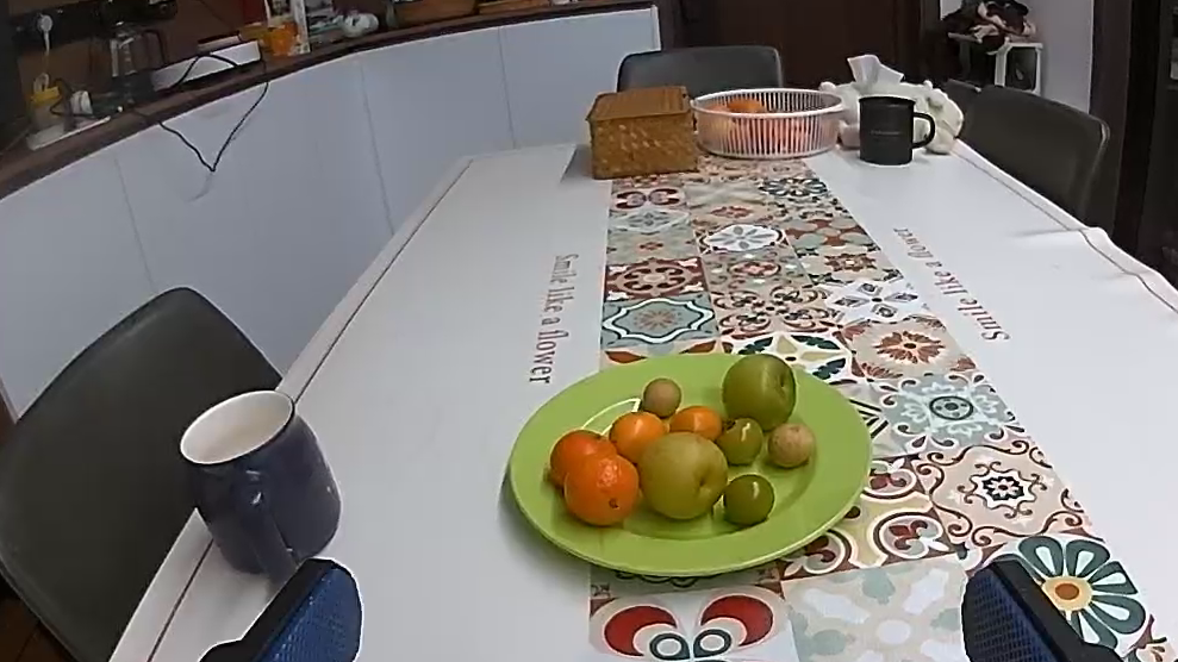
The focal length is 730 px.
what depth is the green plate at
approximately 0.412 m

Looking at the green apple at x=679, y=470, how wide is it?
approximately 0.048 m

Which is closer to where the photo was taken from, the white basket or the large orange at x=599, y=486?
the large orange

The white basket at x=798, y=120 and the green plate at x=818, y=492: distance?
approximately 0.823 m

